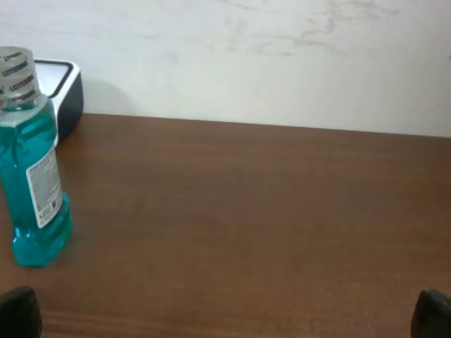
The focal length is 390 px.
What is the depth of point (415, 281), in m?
0.344
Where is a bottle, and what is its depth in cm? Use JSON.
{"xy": [20, 132], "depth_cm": 27.2}
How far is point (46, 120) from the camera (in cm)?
29.4
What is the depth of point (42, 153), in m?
0.294
